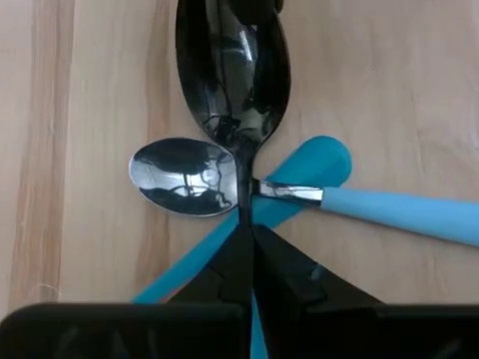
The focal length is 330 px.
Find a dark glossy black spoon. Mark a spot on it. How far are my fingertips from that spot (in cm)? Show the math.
Where the fingertips would meet: at (249, 236), depth ≈ 10.9 cm
Dark glossy black spoon: at (233, 61), depth ≈ 11.3 cm
Ahead = object depth - fingertip depth = 11.3 - 10.9 = 0.4 cm
Right of the fingertips ≈ -0.5 cm
Down from the fingertips ≈ -6.0 cm
Total distance = √(ahead² + right² + down²) = √(0.4² + (-0.5)² + (-6.0)²) = 6.0 cm
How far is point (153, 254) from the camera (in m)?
0.13
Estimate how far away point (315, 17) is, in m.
0.13
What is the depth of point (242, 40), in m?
0.11
